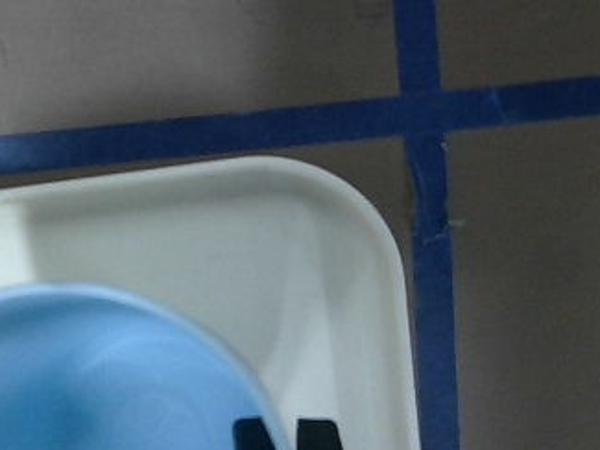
The distance from the pale light-blue IKEA cup at pixel (x=48, y=438) to the cream tray at pixel (x=178, y=227) is 5.8 cm.
The distance from the spot at (x=373, y=43) to the spot at (x=482, y=172) is 4.3 cm.
The distance from the spot at (x=200, y=131) to the spot at (x=226, y=48) is 2.2 cm.
